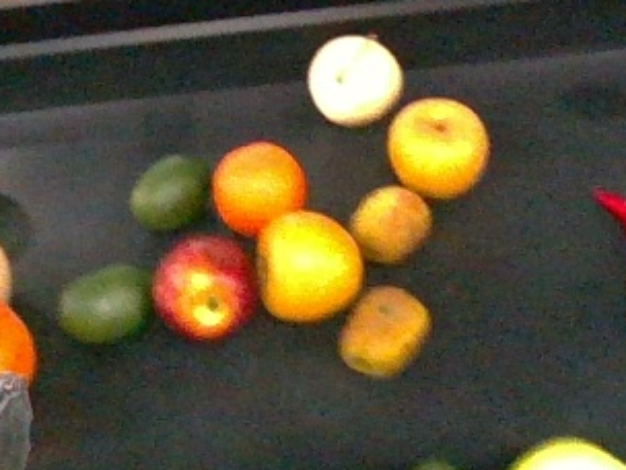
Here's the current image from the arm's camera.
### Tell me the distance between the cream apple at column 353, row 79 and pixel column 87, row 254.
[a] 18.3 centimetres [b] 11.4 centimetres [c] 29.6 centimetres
c

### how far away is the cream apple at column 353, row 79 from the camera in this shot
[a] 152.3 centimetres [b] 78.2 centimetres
b

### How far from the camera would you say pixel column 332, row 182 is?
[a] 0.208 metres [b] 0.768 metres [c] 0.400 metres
b

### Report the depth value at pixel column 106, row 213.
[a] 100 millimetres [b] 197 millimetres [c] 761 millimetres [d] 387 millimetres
c

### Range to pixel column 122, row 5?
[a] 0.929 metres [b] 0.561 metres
a

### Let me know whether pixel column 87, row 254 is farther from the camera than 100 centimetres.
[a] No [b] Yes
a

